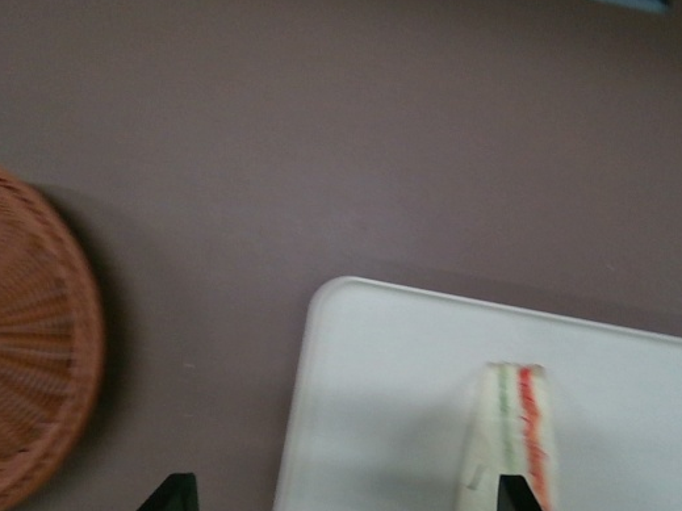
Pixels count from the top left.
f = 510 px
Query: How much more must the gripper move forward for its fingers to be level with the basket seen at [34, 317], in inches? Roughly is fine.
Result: 10
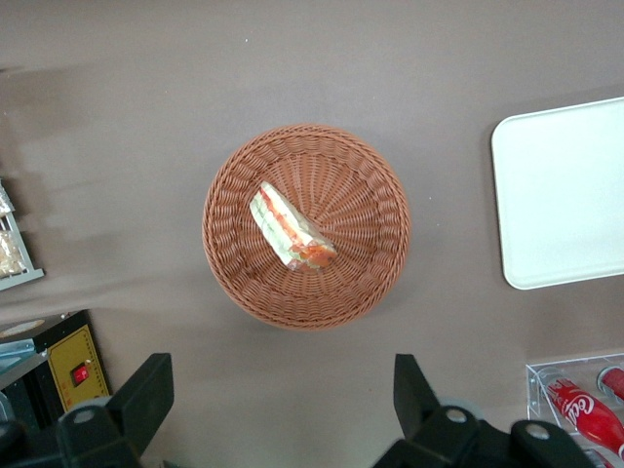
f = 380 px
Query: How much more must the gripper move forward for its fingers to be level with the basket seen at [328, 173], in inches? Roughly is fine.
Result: 17
